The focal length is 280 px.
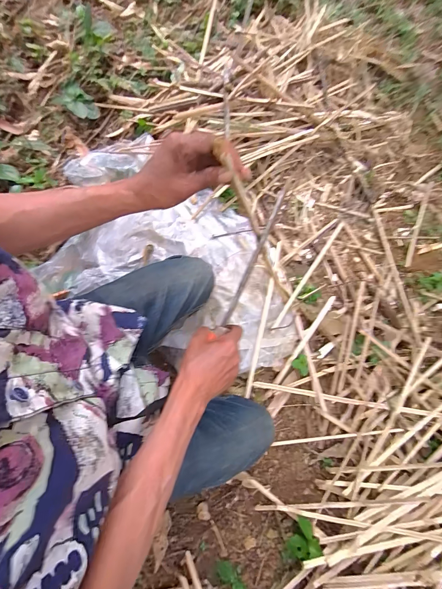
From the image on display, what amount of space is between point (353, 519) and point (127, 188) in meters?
0.701

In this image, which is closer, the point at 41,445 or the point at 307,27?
the point at 41,445

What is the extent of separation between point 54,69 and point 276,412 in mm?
1232

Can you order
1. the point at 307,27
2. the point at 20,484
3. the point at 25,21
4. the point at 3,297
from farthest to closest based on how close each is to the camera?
the point at 25,21 → the point at 307,27 → the point at 3,297 → the point at 20,484

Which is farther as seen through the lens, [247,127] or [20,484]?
[247,127]

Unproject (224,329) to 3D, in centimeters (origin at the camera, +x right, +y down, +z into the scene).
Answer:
(0.5, 5.0, 40.0)

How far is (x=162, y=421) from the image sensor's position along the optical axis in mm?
325

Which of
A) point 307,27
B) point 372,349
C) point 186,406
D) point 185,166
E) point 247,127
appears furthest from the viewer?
point 307,27

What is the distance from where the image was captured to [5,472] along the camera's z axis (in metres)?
0.147

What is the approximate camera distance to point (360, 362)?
0.657 meters

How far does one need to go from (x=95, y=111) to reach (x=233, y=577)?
1.215 metres

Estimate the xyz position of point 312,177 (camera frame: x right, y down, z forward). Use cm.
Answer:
(27.0, -34.5, 82.4)

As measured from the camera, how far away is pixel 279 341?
676 millimetres

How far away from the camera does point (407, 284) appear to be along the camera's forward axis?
28.79 inches

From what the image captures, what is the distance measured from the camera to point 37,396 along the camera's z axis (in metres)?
0.187

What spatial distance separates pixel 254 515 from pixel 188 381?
43.9cm

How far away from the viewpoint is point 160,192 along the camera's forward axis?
307mm

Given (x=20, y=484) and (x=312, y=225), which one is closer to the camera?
(x=20, y=484)

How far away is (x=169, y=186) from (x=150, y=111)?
27.92 inches

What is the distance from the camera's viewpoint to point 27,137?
870 mm

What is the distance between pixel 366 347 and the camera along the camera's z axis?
2.224 feet

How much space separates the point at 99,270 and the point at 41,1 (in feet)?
3.730

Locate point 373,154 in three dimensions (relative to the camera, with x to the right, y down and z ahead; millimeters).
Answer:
(453, -415, 832)
